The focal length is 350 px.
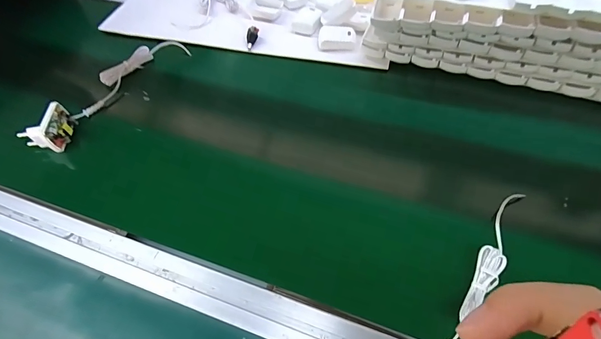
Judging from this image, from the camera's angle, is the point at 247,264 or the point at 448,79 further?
the point at 247,264

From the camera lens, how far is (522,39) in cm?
43.2

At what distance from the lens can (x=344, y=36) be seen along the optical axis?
21.95 inches

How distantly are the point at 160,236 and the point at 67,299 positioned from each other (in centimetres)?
17.2

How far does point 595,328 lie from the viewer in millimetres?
97

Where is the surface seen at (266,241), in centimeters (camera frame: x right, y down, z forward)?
(-6.2, 13.0, 62.9)

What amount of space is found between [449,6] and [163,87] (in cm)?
42.9

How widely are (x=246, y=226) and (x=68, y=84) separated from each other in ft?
2.00

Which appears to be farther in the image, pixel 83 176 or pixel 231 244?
pixel 231 244

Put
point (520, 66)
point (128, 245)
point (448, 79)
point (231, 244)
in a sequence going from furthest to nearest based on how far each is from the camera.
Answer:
point (231, 244), point (448, 79), point (520, 66), point (128, 245)

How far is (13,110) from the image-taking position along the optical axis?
0.76 m

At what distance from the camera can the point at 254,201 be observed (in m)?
0.62

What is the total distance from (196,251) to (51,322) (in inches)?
8.99

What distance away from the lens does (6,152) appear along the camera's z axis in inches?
28.82

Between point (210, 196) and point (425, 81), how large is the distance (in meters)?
0.39

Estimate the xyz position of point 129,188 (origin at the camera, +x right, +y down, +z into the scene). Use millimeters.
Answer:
(-245, 27, 503)

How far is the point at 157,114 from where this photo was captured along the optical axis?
525 mm

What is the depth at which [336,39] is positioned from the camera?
557mm

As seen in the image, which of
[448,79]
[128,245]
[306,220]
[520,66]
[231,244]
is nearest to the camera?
[128,245]

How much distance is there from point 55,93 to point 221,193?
56.1 centimetres

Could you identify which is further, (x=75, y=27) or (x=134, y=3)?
(x=75, y=27)

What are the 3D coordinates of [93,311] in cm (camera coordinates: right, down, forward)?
(-20.2, 13.8, 34.4)

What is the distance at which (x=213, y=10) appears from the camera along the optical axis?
2.102 ft
